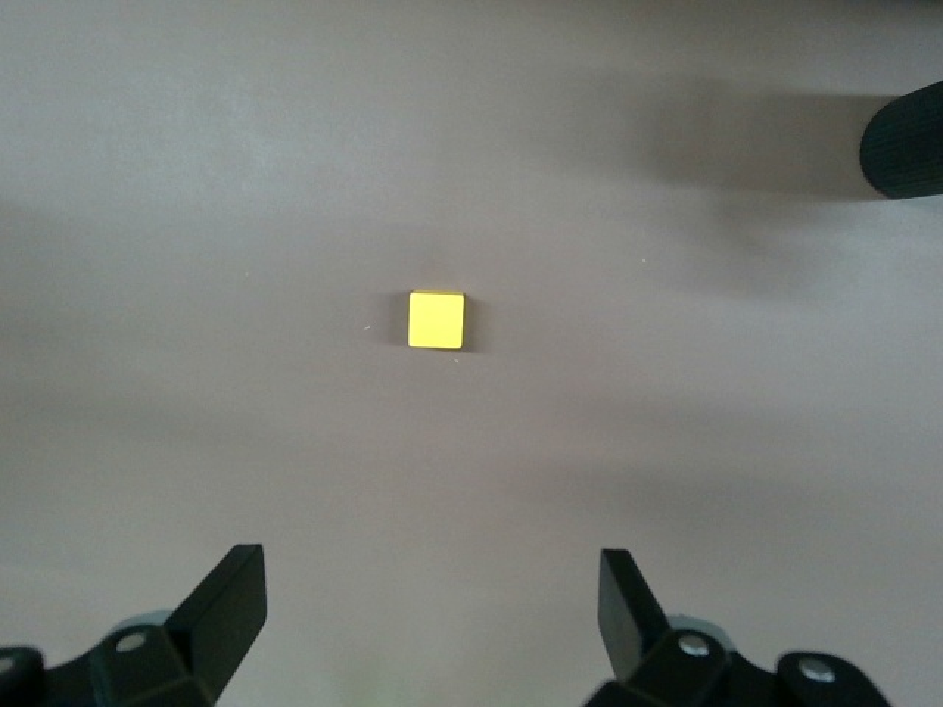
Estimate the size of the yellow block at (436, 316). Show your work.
Actual size ≈ 5.0 cm
Opposite edges: (435, 346), (437, 292)
Size in the image = √((437 - 435)² + (346 - 292)²) = 54 px
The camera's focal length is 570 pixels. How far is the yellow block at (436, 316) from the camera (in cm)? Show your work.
Distance from the camera = focal length · actual size / size in the image = 570 · 5.0 / 54 = 52.8 cm
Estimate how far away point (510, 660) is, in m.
0.649
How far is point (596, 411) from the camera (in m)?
0.594
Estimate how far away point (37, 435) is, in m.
0.601
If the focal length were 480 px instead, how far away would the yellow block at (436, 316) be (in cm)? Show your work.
Distance from the camera = focal length · actual size / size in the image = 480 · 5.0 / 54 = 44.4 cm
